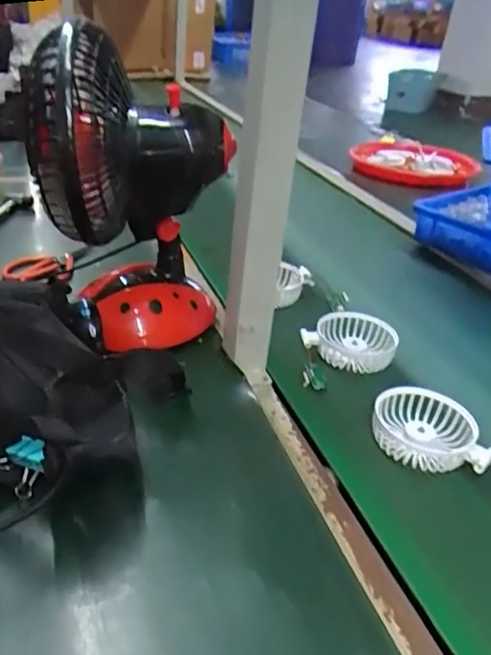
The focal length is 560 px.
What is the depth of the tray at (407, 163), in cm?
130.0
